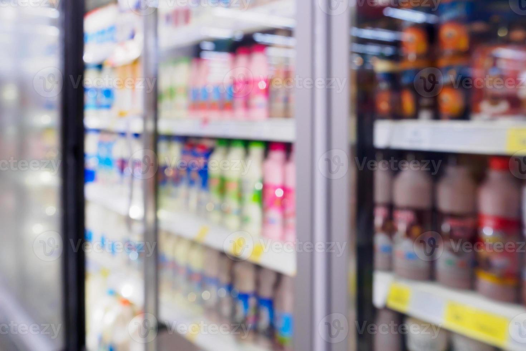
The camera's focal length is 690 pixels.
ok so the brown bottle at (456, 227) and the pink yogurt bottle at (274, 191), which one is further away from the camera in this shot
My answer is the pink yogurt bottle.
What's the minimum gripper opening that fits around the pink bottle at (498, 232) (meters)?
About 0.060 m.
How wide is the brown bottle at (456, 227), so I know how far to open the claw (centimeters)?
5.6 cm wide.
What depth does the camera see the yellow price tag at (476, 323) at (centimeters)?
It's roughly 95.3 cm from the lens.
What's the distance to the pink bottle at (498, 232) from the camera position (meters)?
The depth is 1.018 m.
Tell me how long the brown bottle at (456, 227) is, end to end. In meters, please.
0.185 m, roughly.
